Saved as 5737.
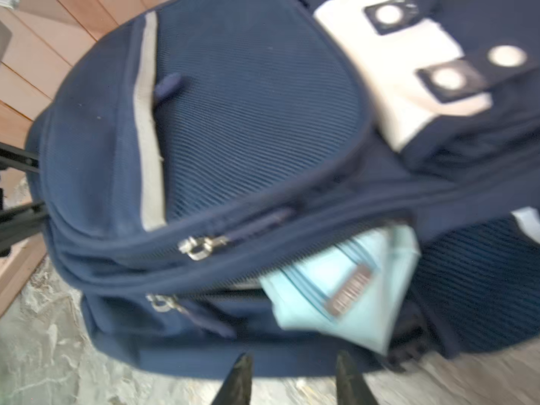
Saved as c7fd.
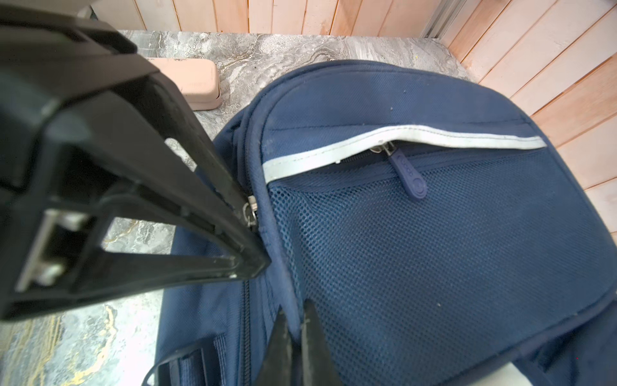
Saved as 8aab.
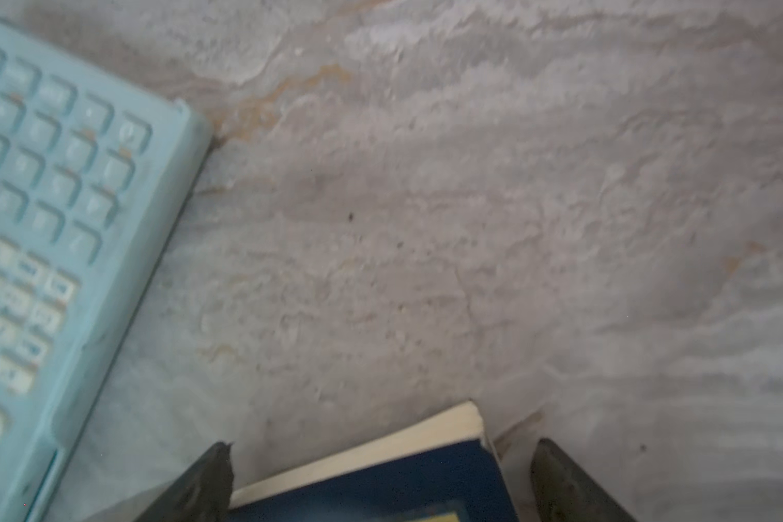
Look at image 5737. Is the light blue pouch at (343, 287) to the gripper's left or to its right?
right
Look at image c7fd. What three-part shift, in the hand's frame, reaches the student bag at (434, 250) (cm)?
7.8 cm right, 0.6 cm up, 2.8 cm forward
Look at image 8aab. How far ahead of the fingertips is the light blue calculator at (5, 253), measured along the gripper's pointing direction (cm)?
around 2.8 cm
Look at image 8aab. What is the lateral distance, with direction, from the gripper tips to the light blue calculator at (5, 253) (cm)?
10.5 cm left
